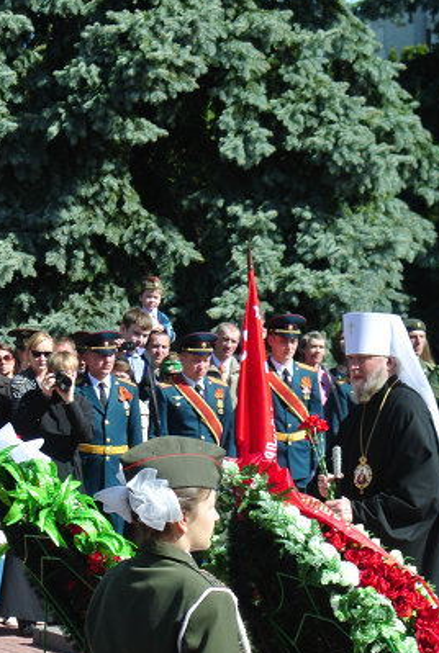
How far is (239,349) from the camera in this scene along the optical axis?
1589cm

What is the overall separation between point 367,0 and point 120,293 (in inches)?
211

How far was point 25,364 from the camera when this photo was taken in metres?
14.0

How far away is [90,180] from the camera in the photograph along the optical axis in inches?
755

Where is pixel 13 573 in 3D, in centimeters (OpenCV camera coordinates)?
(-148, 178, 1138)

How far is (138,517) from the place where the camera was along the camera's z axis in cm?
425

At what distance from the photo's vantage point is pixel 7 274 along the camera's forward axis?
18.6 m

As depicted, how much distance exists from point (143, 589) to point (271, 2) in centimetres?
1700

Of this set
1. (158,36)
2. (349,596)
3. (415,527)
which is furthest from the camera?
(158,36)

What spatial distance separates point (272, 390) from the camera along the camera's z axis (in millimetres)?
13435

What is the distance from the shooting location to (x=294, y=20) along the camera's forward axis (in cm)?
2047

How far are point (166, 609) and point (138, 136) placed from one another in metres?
14.9

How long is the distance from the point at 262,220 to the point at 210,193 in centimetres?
91

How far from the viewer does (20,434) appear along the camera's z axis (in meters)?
11.8

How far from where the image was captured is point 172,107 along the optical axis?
19294 mm

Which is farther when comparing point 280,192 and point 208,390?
point 280,192

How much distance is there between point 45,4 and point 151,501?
15.7 meters

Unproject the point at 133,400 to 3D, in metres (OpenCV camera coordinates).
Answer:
(-0.67, 0.58, 12.38)

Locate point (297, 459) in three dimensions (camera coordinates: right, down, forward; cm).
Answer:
(68, 115, 1368)

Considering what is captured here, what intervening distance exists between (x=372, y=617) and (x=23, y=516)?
153 cm

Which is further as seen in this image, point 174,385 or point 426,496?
point 174,385

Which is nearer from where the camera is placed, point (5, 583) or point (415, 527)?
point (415, 527)

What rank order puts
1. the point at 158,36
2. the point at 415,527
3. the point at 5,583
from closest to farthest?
the point at 415,527 < the point at 5,583 < the point at 158,36
